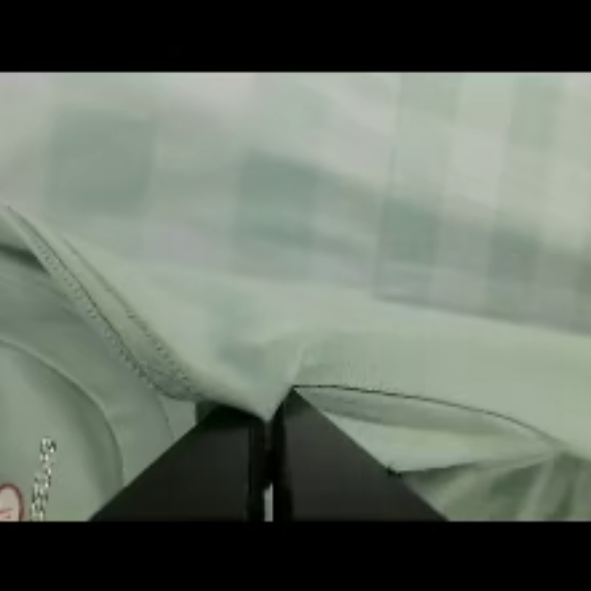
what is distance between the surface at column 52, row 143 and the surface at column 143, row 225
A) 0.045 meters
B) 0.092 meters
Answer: A) 0.045 meters
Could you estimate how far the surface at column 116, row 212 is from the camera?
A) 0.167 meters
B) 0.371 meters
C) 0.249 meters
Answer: C) 0.249 meters
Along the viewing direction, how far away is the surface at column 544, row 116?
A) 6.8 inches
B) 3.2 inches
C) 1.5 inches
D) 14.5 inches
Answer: D) 14.5 inches
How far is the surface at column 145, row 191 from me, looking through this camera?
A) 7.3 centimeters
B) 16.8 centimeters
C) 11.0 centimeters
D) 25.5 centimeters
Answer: D) 25.5 centimeters
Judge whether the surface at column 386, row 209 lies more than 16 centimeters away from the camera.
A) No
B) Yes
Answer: B) Yes
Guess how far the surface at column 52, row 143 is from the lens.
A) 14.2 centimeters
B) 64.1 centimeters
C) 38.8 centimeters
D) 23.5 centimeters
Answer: D) 23.5 centimeters
